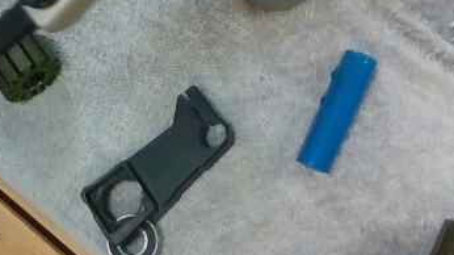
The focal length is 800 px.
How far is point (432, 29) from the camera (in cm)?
41.9
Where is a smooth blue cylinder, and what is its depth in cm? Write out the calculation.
Position in the image: (352, 76)
Edge pixels: (311, 167), (362, 53)
Size in the image = √((362 − 311)² + (167 − 53)²) = 125 px
Real size ≈ 6.5 cm
Distance from the camera = focal length × real size ÷ size in the image = 800 × 6.5 ÷ 125 = 41.6 cm
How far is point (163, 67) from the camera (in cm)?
47.0
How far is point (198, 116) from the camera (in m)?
0.447
